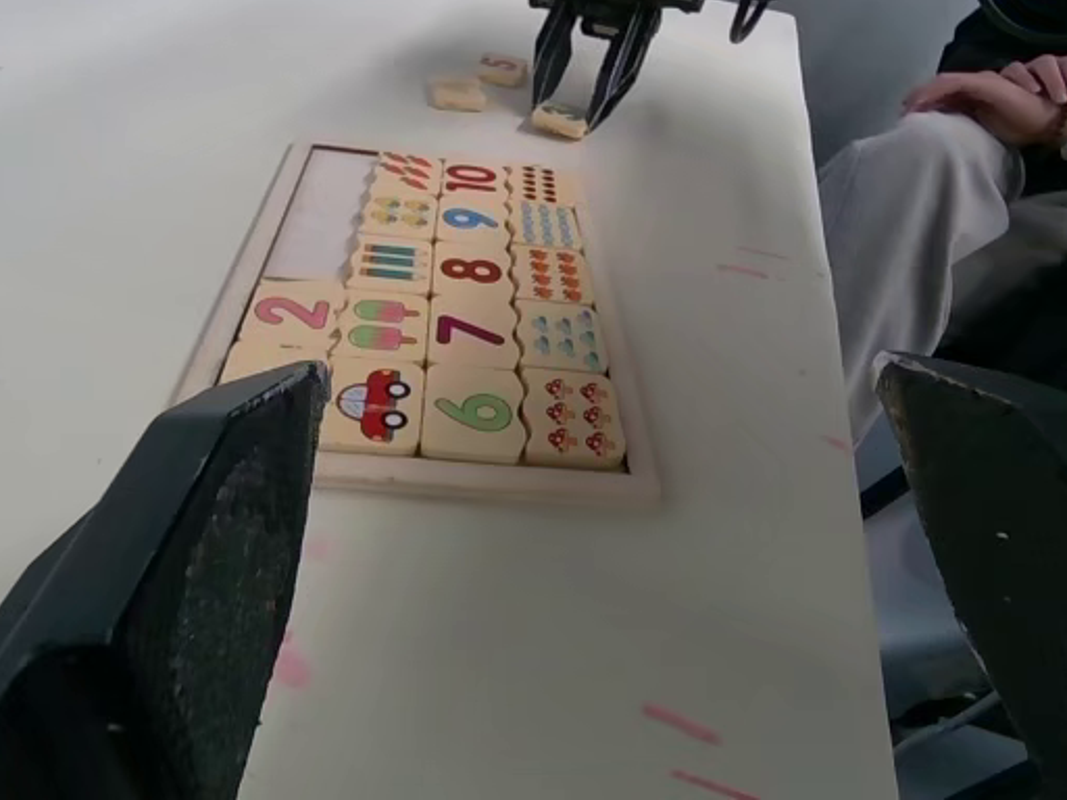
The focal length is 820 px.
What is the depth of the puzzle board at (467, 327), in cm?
25.9
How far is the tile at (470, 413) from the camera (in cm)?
22.3
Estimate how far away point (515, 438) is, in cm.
22.1
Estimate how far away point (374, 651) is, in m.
0.166
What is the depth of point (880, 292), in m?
0.905
